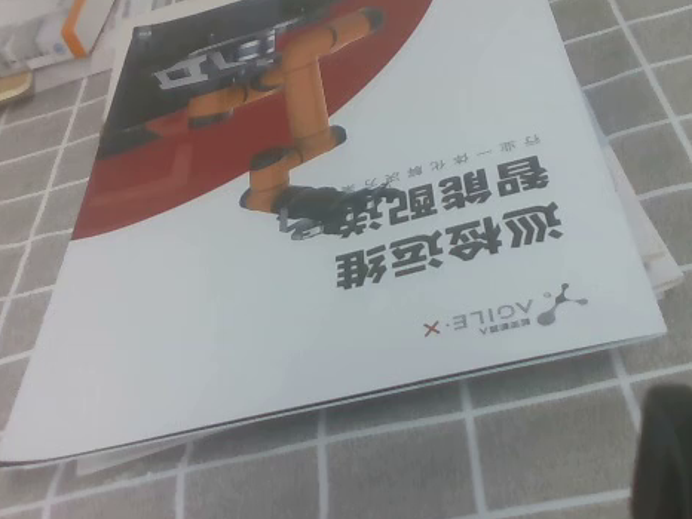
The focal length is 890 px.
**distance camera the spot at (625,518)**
Estimated at 234 mm.

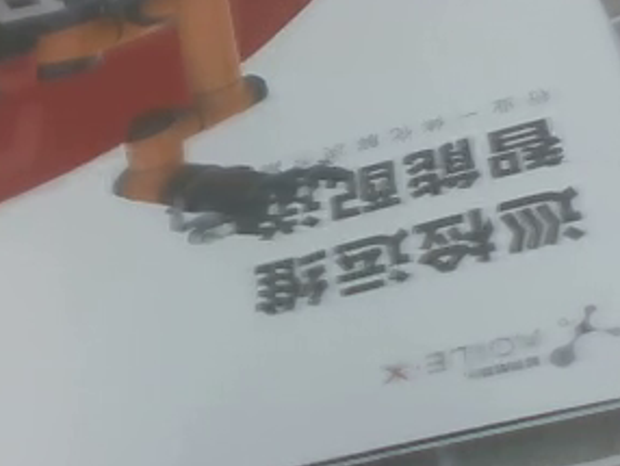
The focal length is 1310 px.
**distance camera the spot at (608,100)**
Estimated at 321 mm.

